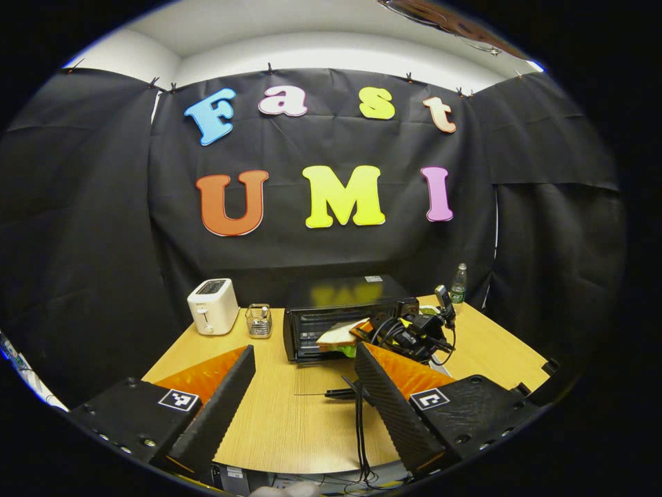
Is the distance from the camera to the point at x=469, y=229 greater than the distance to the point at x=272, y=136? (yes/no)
yes
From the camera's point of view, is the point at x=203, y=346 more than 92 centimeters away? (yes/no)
no
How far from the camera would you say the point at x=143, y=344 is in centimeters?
55.9 centimeters
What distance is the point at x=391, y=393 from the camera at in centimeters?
7.9 centimeters
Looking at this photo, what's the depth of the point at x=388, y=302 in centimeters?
46.3 centimeters
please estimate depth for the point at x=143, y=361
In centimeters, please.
53.0 centimeters
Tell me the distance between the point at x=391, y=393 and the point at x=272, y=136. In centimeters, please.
92.5 centimeters
